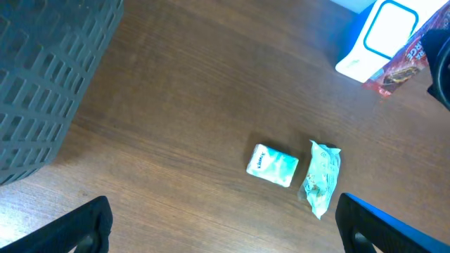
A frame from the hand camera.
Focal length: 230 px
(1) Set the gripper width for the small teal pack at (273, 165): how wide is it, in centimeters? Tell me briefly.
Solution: Side to side, the width of the small teal pack at (273, 165) is about 5.3 cm.
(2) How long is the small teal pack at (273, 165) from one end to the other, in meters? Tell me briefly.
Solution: The object referred to as the small teal pack at (273, 165) is roughly 0.077 m long.
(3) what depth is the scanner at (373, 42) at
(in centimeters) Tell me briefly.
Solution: The scanner at (373, 42) is at a depth of 39.3 cm.
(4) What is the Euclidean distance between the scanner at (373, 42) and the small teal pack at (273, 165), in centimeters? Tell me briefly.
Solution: distance from the scanner at (373, 42) to the small teal pack at (273, 165) is roughly 27.5 cm
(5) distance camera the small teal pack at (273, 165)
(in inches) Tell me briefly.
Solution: From the lens, the small teal pack at (273, 165) is about 15.1 in away.
